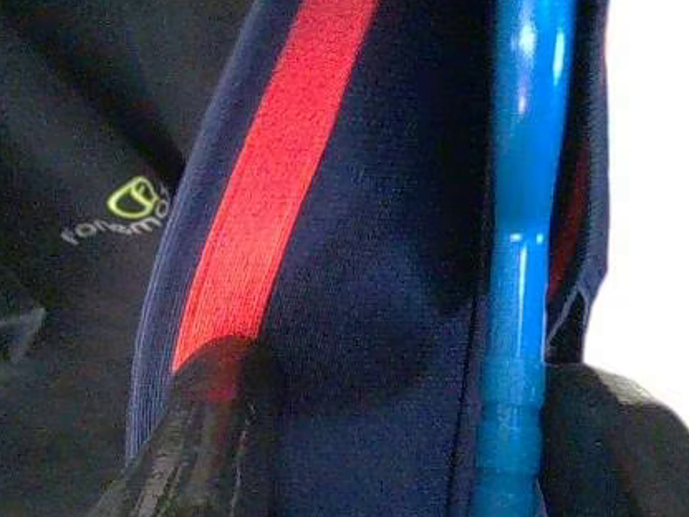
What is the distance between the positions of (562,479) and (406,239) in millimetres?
43

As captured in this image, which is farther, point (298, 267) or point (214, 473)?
point (298, 267)

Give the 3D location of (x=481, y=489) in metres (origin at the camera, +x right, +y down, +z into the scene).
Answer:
(0.019, 0.032, 0.091)

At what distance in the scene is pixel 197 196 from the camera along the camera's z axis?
0.336 ft

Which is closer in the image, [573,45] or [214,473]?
[214,473]

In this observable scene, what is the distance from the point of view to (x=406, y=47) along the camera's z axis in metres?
0.102

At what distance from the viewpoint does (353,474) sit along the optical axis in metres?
0.103

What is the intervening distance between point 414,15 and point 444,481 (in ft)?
0.230

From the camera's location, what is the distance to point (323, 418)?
0.106m

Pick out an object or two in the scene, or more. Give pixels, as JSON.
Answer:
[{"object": "blue hanger", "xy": [510, 408]}]

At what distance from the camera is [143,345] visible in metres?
0.108

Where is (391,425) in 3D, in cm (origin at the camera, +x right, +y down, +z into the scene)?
(0.7, 2.7, 10.6)

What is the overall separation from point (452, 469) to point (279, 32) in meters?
0.070

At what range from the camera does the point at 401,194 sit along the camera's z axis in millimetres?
106

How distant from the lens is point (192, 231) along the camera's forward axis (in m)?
0.102

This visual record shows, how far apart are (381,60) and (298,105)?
14mm

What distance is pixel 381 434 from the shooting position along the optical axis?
0.345 feet
